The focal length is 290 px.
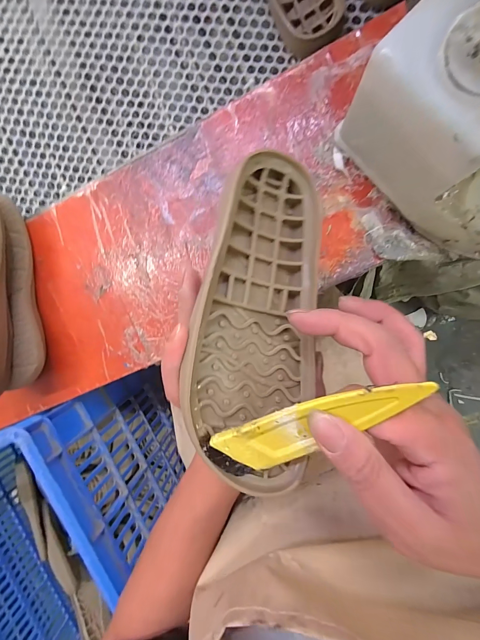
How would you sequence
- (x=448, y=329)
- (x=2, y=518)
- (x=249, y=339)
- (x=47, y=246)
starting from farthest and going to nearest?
(x=448, y=329) → (x=2, y=518) → (x=47, y=246) → (x=249, y=339)

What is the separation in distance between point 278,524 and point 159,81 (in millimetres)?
525

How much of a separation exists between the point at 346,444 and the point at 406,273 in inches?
31.83

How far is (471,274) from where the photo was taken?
0.738 m

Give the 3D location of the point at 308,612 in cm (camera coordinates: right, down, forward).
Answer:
(3.3, 14.0, 14.0)

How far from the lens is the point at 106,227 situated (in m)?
0.367

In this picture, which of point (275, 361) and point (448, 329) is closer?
point (275, 361)

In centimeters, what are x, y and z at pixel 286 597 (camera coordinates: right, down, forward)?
(2.4, 14.2, 15.0)

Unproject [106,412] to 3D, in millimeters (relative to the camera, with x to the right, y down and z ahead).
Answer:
(-212, 147, 465)

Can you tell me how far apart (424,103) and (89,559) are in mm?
531

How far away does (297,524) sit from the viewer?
246 millimetres

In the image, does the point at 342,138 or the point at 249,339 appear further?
the point at 342,138

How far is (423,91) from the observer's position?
208 millimetres

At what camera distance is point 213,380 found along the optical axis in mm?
192

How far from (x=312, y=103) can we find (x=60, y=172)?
0.348 meters

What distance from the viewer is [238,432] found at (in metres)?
0.176

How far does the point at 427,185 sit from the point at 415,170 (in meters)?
0.018

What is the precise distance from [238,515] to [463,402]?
3.553 ft

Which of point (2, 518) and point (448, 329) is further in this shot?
point (448, 329)

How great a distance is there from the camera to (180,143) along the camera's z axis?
13.62 inches

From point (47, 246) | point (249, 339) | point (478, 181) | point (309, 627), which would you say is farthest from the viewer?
point (47, 246)

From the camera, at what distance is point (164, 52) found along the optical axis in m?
0.377

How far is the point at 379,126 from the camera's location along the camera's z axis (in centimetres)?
26.2
